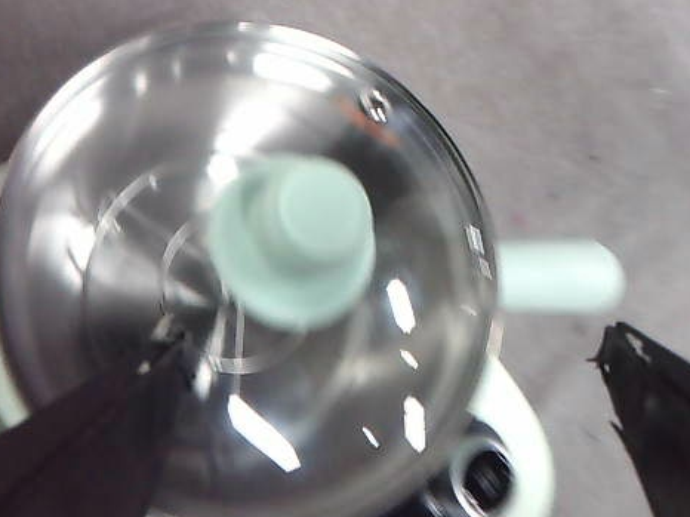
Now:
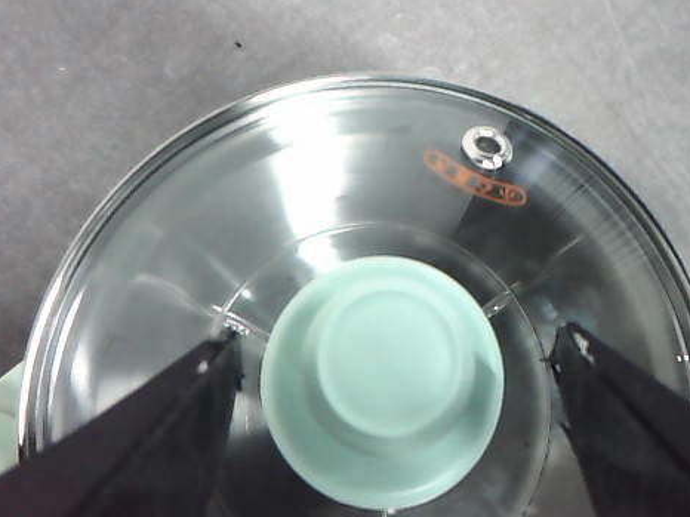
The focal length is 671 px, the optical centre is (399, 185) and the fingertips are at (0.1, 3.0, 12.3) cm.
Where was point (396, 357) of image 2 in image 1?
[327, 209]
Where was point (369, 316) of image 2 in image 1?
[313, 181]
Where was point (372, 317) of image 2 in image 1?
[315, 183]
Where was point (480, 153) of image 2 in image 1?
[372, 109]
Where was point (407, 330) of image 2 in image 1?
[335, 195]
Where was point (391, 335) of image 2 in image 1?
[325, 196]
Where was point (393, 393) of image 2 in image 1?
[323, 229]
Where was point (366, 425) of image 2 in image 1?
[306, 248]
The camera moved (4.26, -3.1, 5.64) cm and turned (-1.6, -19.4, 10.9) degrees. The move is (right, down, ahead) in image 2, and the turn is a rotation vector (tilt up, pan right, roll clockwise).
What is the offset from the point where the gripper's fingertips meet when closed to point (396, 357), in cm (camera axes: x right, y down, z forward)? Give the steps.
In image 1: (327, 209)
Lens distortion: small
Corrected for the turn = (327, 209) rotated by (1.6, 19.4, -10.9) degrees = (560, 182)
Shift in y = 182 − 357 = -175 px
Pixels from centre = 182 − 185 = -3 px
Depth = (focal length × move down − pixels from centre × move ahead) ÷ shift = (671 × (-3.1) − (-3) × 5.64) ÷ (-175) = (-2080.1 − (-16.92)) ÷ (-175) = -2063.18 ÷ (-175) = 11.8 cm
Right of the camera = (x − centre x) × depth ÷ focal length = (396 − 399) × 11.8 ÷ 671 = -0.1 cm
Down from the camera = (y − centre y) × depth ÷ focal length = (357 − 185) × 11.8 ÷ 671 = 3.0 cm
From the fingertips = (right, down, depth) − fingertips = (-0.1, 3.0, 11.8) − (0.1, 3.0, 12.3) = (-0.2, 0.0, -0.5) cm
If I closed now, would that point be between the fingertips? yes
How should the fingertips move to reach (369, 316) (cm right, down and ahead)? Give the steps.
In image 1: (313, 181)
Lens distortion: small
Corrected for the turn = (313, 181) rotated by (1.6, 19.4, -10.9) degrees = (540, 157)
Shift in x = 540 − 369 = 171 px
Pixels from centre = 540 − 399 = 141 px
Depth = (focal length × move right − pixels from centre × move ahead) ÷ shift = (671 × 4.26 − 141 × 5.64) ÷ 171 = (2858.46 − 795.24) ÷ 171 = 2063.22 ÷ 171 = 12.1 cm
Right of the camera = (x − centre x) × depth ÷ focal length = (369 − 399) × 12.1 ÷ 671 = -0.5 cm
Down from the camera = (y − centre y) × depth ÷ focal length = (316 − 185) × 12.1 ÷ 671 = 2.4 cm
From the fingertips = (right, down, depth) − fingertips = (-0.5, 2.4, 12.1) − (0.1, 3.0, 12.3) = (-0.6, -0.6, -0.2) cm
If I closed now, would that point be between the fingertips? yes
